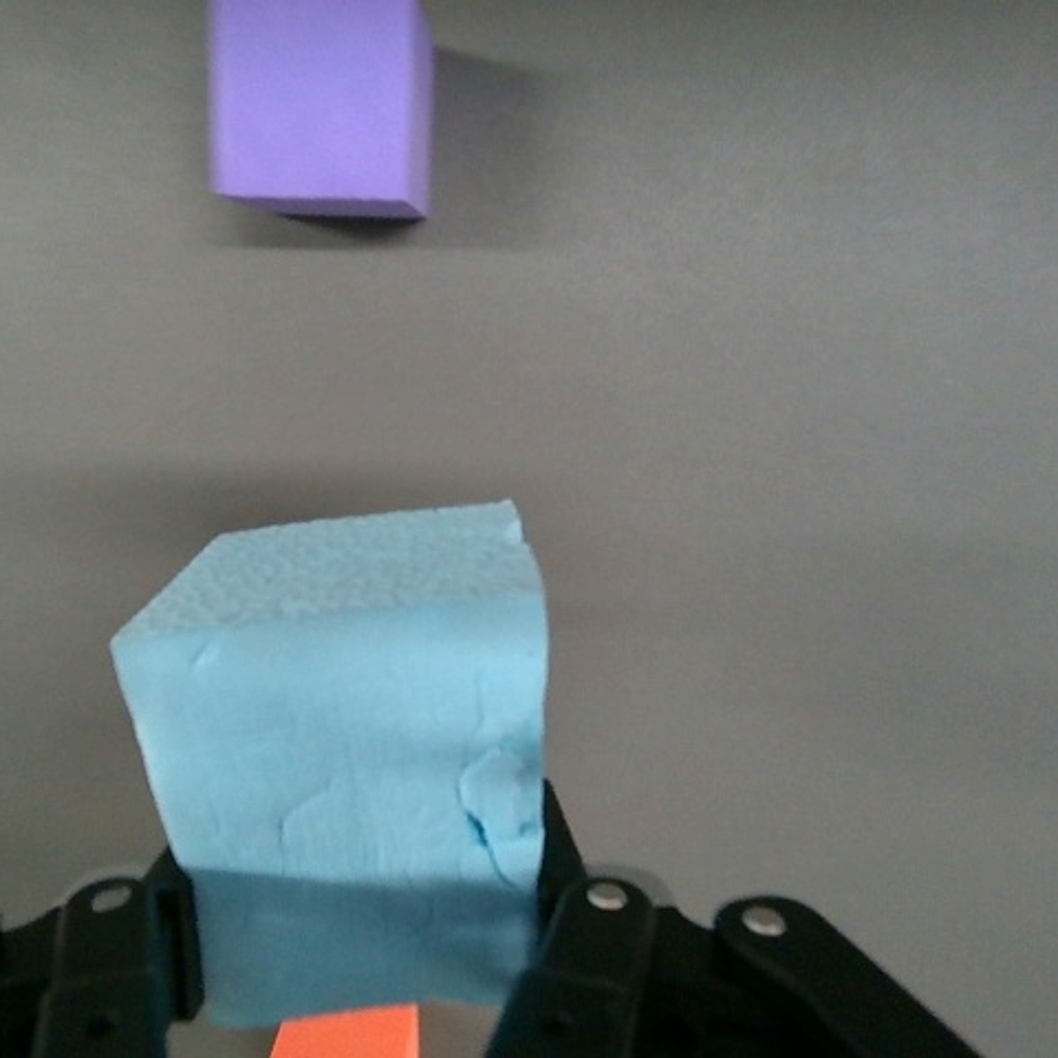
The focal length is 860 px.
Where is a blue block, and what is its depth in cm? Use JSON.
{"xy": [333, 682], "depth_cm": 11.2}
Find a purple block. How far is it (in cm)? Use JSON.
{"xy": [318, 82], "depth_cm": 25.4}
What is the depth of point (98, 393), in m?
0.349
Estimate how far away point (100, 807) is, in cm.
39.9
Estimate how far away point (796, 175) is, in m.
0.299
